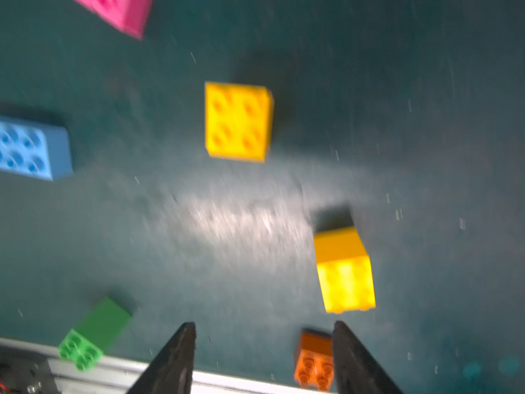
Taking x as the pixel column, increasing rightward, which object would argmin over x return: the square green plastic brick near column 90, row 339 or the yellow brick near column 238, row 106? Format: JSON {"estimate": "the square green plastic brick"}
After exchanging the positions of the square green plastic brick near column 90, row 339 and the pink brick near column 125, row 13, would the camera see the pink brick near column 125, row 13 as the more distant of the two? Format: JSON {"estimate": "yes"}
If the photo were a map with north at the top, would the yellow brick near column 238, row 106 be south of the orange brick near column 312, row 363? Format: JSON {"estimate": "no"}
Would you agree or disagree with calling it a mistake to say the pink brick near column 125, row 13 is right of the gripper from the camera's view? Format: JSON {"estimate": "agree"}
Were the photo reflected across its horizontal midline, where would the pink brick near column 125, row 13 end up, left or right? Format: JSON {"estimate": "left"}
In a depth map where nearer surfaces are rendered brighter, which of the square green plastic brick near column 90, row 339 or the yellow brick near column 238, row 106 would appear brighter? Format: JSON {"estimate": "the yellow brick"}
